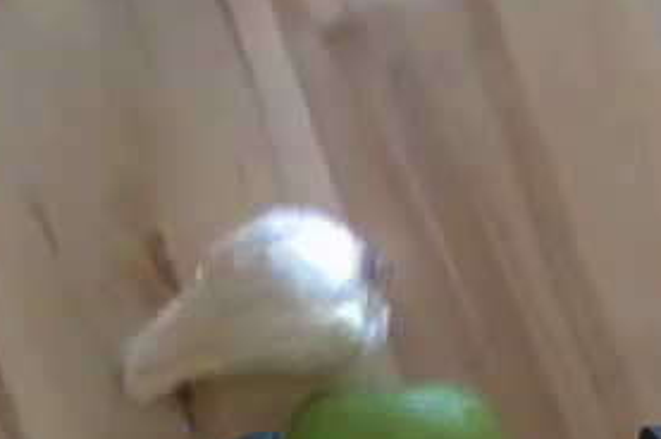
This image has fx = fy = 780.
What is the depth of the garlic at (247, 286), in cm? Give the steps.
Physical span ~ 3.1 cm
Edges: (239, 228), (261, 372)
Span in the image = sqrt((261 - 239)**2 + (372 - 228)**2) = 146 px
Depth = focal length * physical span / span in the image = 780 * 3.1 / 146 = 16.6 cm
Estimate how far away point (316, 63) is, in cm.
19.8
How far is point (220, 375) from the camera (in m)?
0.177
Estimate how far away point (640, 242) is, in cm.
19.7
